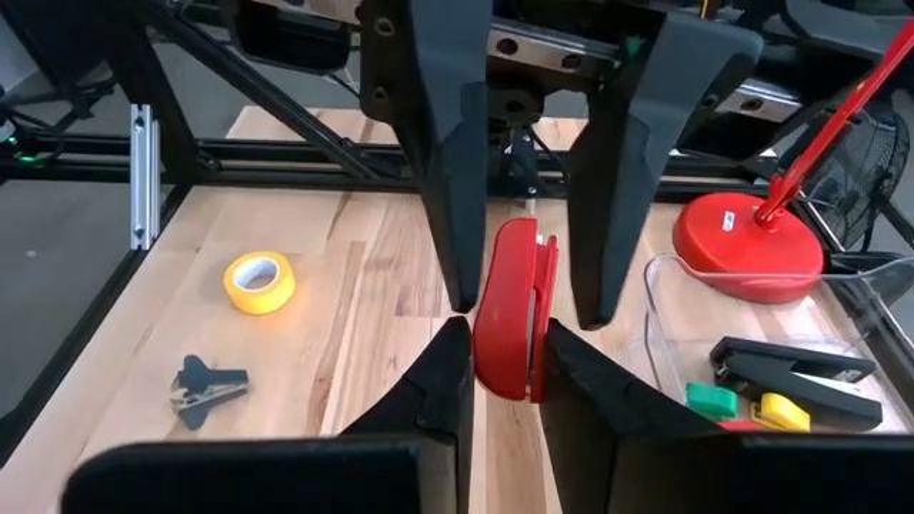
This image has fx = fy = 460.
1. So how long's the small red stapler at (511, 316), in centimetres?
4.0 centimetres.
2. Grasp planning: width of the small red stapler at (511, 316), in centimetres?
1.5 centimetres.
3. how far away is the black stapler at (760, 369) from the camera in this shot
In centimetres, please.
38.0 centimetres.
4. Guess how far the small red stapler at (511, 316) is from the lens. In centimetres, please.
9.6 centimetres.
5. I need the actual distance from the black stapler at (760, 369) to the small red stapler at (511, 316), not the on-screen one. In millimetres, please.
378 millimetres.
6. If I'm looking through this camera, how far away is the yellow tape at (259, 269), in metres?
0.462 metres.
